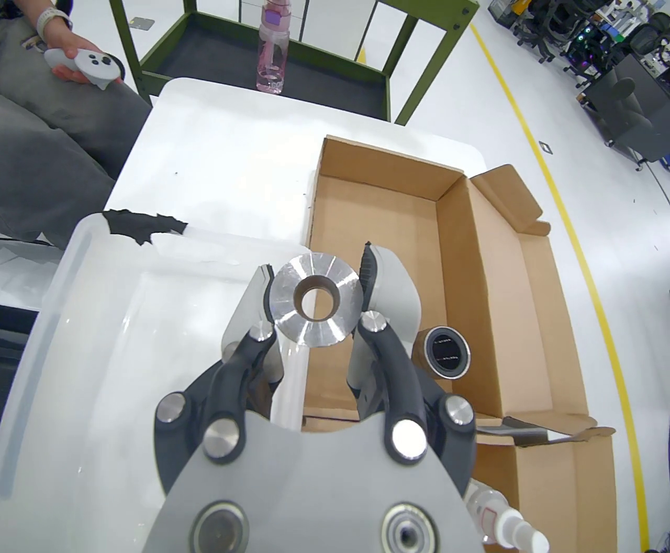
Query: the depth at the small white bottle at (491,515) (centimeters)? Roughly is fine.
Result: 16
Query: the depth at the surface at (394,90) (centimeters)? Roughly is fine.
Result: 165
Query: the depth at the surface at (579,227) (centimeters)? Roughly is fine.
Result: 158
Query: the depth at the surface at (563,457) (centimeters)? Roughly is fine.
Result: 29
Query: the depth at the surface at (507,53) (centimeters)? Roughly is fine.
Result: 251
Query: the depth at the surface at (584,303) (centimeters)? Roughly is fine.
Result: 132
